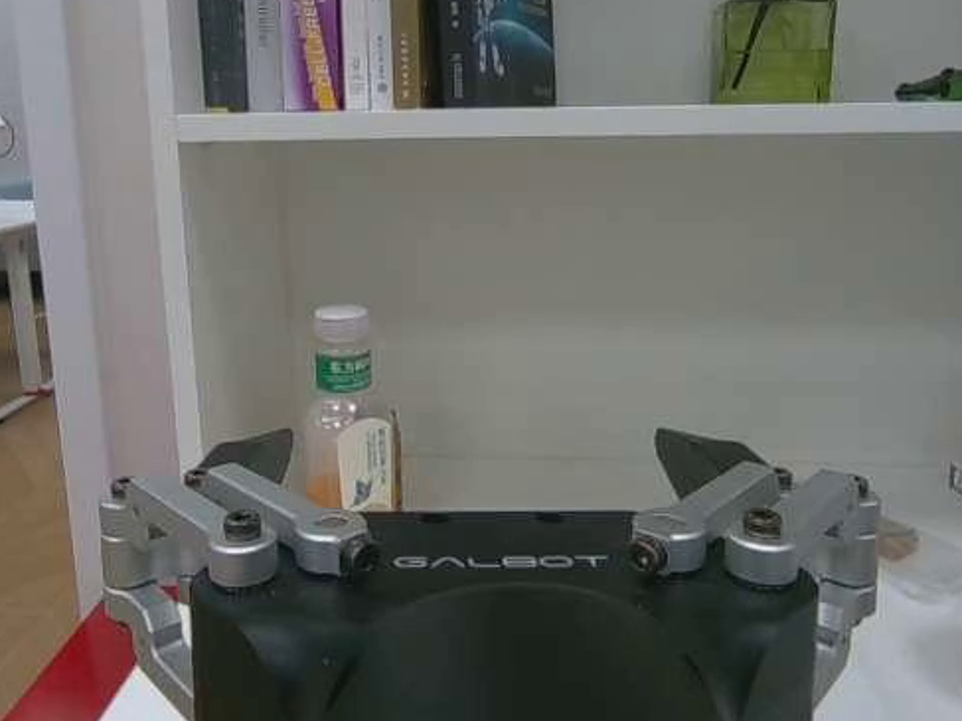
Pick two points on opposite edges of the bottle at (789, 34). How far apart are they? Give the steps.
Actual size ≈ 9.5 cm
Opposite edges: (717, 32), (834, 36)
Apparent size = sqrt((834 - 717)^2 + (36 - 32)^2) = 117 px
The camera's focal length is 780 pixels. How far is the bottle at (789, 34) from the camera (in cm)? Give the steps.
Distance from the camera = focal length * actual size / apparent size = 780 * 9.5 / 117 = 63.3 cm
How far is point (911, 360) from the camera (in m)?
0.730
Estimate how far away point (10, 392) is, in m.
3.246
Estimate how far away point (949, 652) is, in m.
0.489
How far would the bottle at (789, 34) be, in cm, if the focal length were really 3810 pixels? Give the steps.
Distance from the camera = focal length * actual size / apparent size = 3810 * 9.5 / 117 = 309.4 cm
